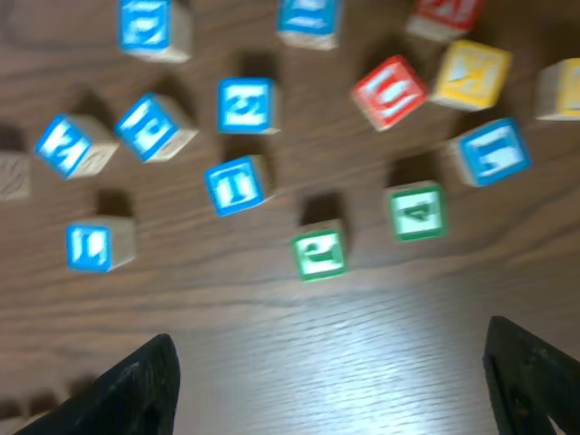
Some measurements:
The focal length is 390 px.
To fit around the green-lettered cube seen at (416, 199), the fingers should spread 32 millimeters.
